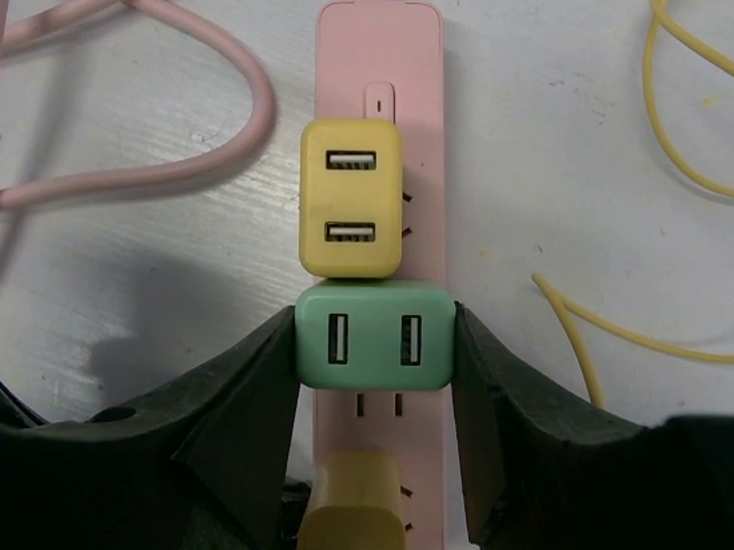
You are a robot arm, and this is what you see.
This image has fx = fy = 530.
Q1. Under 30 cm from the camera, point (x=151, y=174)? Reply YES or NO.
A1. YES

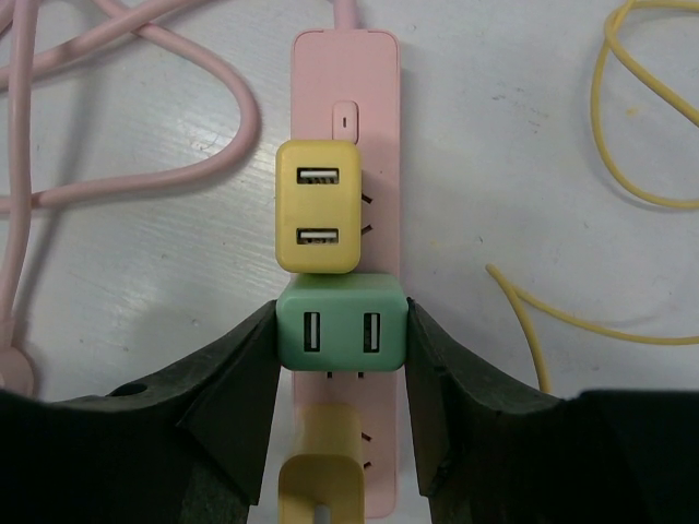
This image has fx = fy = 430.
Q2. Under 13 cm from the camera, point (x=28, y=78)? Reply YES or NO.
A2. NO

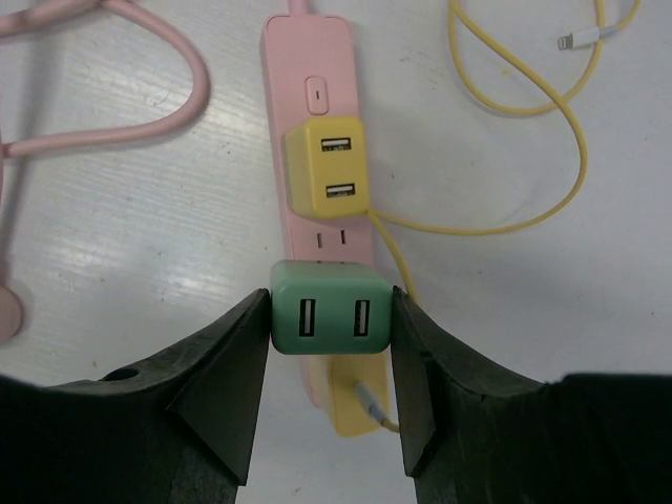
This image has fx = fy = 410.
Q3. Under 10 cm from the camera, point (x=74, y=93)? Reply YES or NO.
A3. NO

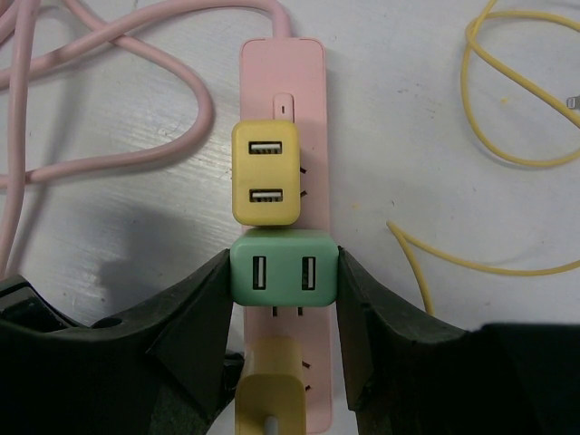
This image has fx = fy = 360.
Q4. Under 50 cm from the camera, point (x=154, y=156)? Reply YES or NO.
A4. YES

